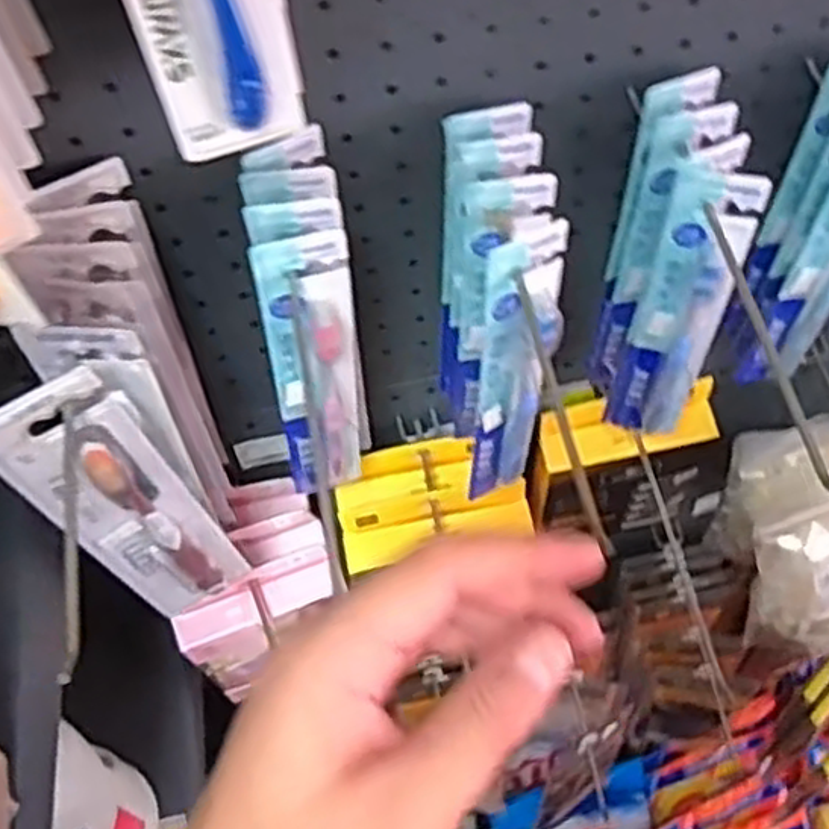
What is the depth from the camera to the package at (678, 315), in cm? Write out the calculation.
Edge pixels: (727, 174), (641, 434)
True size across the line of sight ~ 15.8 cm
Apparent size = sqrt((727 - 641)**2 + (434 - 174)**2) = 274 px
Focal length ~ 990 px
Depth = focal length * true size / apparent size = 990 * 15.8 / 274 = 57.1 cm
